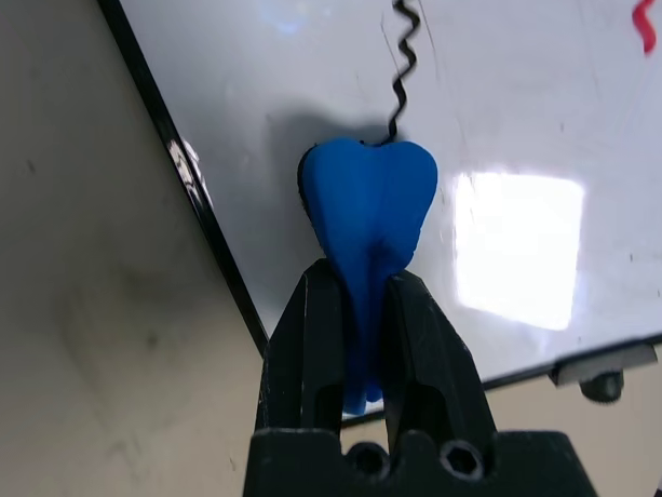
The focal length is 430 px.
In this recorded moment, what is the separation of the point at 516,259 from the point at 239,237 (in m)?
0.100

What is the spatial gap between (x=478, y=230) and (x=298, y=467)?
113mm

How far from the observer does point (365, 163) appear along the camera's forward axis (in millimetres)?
110

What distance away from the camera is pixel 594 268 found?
0.529ft

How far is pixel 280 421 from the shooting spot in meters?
0.071

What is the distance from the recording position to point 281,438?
0.062 m

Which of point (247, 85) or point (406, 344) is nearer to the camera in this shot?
point (406, 344)

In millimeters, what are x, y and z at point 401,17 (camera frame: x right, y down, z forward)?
(20, -65, 119)

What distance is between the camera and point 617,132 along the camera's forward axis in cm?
14.1

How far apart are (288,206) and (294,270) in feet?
0.075

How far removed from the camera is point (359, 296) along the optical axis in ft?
0.354

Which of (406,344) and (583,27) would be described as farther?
(583,27)

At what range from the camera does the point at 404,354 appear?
0.084 meters

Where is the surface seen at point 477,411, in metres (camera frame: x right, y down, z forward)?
(0.025, 0.028, 0.074)

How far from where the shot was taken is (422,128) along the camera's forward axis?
133mm

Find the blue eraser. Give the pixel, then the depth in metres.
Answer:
(370, 199), 0.109 metres

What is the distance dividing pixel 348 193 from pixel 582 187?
0.092 meters

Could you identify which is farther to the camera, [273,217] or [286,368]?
[273,217]
